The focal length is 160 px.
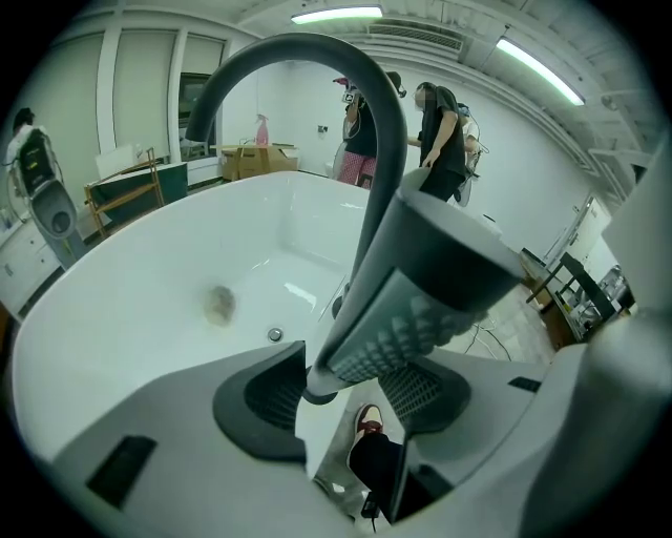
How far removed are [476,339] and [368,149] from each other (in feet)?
5.60

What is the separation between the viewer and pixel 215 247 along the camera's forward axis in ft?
1.91

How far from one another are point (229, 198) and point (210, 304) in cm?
46.4

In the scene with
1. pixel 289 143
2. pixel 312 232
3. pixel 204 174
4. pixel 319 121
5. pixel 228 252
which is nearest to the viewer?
pixel 228 252

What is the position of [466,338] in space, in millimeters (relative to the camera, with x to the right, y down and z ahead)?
(889, 499, 853)

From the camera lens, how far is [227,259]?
0.65 m

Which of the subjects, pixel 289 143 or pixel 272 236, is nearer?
pixel 272 236

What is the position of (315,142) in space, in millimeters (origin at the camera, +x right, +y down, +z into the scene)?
(-429, -2470, 2668)

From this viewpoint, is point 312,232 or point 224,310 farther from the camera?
point 312,232

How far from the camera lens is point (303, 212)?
36.22 inches

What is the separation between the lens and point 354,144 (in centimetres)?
116.0

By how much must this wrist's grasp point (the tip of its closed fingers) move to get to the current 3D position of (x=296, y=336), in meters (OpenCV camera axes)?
(-0.179, 0.245, 0.518)

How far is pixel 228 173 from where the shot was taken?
82.74 inches

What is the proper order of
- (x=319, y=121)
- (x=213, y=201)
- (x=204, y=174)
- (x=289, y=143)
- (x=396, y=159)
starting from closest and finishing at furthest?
(x=396, y=159)
(x=213, y=201)
(x=204, y=174)
(x=319, y=121)
(x=289, y=143)

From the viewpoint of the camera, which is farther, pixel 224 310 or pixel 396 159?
pixel 224 310

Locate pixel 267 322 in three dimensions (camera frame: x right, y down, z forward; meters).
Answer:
(-0.305, 0.244, 0.639)

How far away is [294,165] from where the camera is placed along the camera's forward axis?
231.3 cm

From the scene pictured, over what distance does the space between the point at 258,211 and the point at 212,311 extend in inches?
20.79

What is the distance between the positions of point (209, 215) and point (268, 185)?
359 millimetres

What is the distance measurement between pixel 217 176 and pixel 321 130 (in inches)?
82.22

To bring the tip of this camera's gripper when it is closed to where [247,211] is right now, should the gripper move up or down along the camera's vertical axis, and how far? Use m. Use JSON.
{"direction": "up", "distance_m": 0.322}

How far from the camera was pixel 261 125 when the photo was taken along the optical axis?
2.534 ft

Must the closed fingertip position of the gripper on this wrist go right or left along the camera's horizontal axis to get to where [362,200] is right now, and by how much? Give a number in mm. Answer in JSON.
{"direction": "right", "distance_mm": 132}

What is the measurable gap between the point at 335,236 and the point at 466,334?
1130 millimetres

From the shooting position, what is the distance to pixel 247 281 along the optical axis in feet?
2.47

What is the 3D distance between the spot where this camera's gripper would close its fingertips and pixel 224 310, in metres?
0.68

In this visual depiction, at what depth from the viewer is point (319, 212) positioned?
89.8 centimetres
